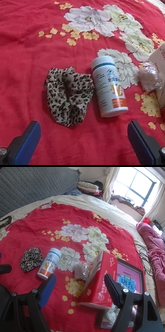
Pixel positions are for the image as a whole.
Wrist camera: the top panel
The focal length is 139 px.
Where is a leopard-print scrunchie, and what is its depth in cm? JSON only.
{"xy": [69, 96], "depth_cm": 22.9}
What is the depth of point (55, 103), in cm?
21.3
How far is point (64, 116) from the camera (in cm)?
21.4
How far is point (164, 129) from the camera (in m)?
0.26
